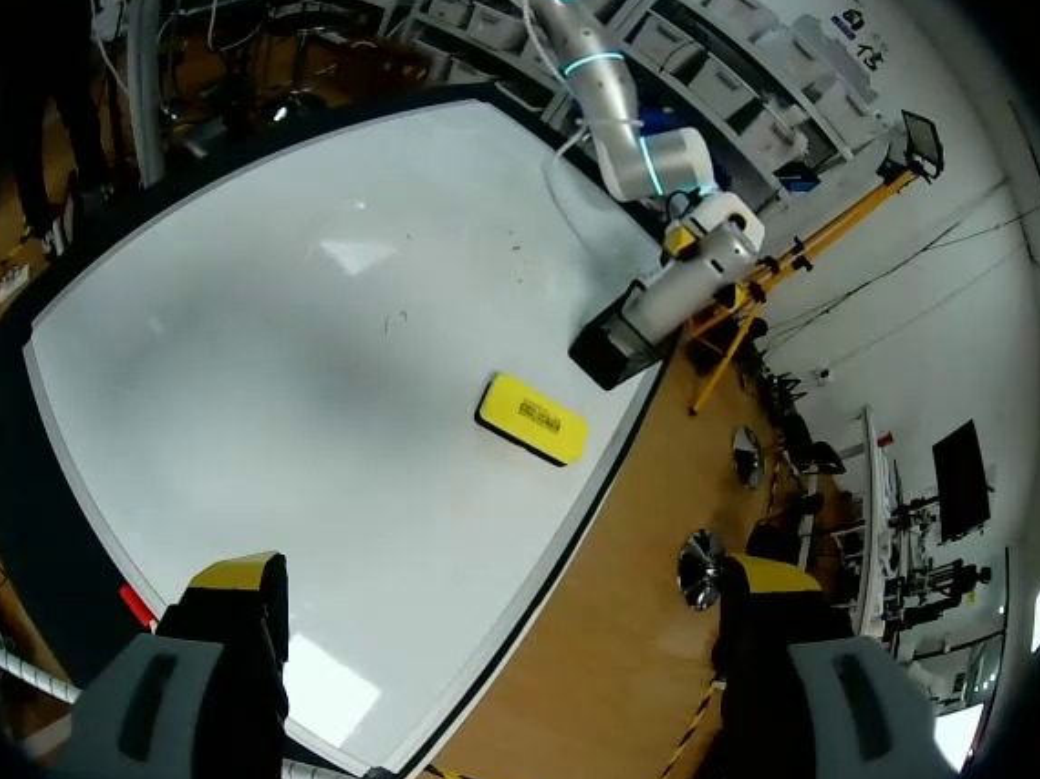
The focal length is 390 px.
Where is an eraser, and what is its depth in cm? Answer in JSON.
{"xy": [531, 416], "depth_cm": 36.4}
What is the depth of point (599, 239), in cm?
57.8
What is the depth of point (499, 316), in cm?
42.5
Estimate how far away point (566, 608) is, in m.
1.137
